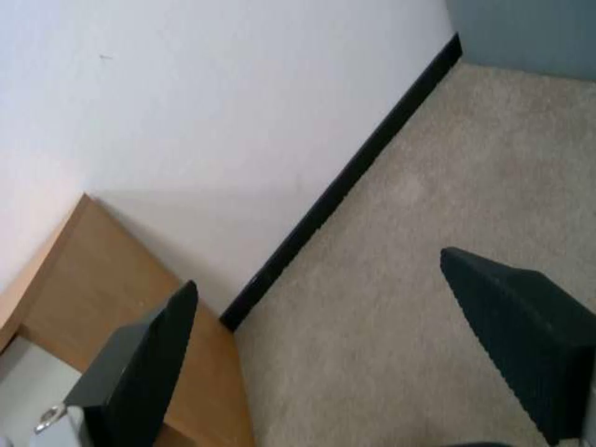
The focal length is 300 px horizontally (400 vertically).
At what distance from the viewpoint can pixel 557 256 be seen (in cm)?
42.6

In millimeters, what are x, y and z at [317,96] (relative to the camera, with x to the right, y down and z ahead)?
(45, -219, 678)

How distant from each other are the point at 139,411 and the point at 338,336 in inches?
21.12

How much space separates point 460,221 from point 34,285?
65.0 cm

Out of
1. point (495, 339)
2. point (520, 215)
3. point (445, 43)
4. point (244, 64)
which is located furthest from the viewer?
point (445, 43)

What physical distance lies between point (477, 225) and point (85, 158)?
0.729 meters

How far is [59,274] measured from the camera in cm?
41.2

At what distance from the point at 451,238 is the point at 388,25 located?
39.1 cm

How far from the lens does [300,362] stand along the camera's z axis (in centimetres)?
61.6

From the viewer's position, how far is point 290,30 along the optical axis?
617 mm

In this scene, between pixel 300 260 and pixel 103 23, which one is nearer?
pixel 103 23

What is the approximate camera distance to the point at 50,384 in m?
0.359

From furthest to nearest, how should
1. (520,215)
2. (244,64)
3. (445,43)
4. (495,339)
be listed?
(445,43) → (244,64) → (520,215) → (495,339)

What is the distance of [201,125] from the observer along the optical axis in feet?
2.031

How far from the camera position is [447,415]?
0.421m

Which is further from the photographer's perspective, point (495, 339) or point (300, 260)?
point (300, 260)

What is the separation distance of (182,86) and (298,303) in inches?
16.67

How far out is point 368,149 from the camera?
2.487 ft

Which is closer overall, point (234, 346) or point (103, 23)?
point (103, 23)

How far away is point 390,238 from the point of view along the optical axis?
62.7 cm

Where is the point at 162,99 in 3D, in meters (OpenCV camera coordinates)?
(-0.261, -0.185, 0.582)

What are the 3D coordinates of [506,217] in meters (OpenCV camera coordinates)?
(0.349, -0.011, 0.498)

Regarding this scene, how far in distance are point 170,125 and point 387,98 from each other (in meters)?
0.502
